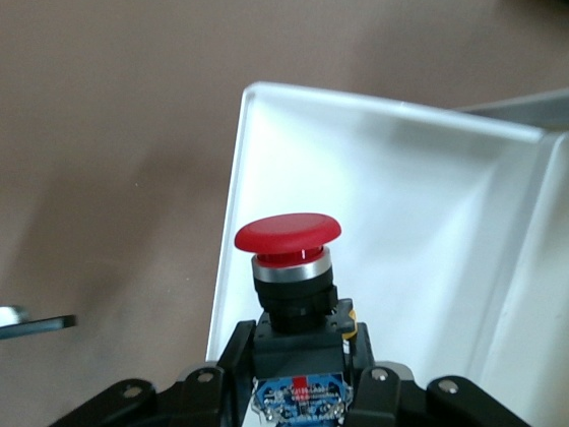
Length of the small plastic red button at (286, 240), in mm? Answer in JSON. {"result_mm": 38}
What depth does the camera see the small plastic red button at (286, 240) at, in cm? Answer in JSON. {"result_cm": 13.5}
